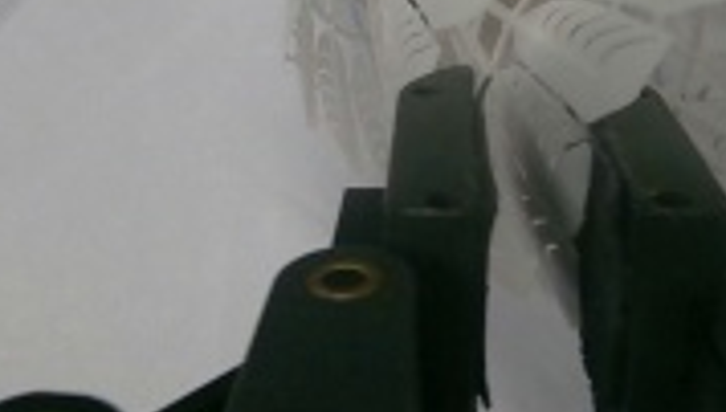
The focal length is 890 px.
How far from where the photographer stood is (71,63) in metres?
0.21

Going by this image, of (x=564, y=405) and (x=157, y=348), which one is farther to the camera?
(x=157, y=348)

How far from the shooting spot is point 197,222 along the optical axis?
176 mm

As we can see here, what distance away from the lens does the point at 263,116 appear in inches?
7.05

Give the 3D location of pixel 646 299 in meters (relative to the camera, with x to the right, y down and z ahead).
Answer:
(0.025, 0.008, 0.077)

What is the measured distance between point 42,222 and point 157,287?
0.04 m

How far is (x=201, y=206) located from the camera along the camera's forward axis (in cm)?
17.7

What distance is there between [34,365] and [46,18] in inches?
3.39

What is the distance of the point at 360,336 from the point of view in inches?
2.72

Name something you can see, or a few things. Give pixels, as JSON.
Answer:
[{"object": "white plastic shuttlecock", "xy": [609, 10]}]

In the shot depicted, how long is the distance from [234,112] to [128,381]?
0.06 meters

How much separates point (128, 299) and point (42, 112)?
5.7 centimetres

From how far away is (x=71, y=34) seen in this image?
0.699 feet

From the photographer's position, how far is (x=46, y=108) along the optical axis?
20.7cm

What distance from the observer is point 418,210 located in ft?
0.26

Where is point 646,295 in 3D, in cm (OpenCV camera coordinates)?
(2.5, 0.8, 7.7)
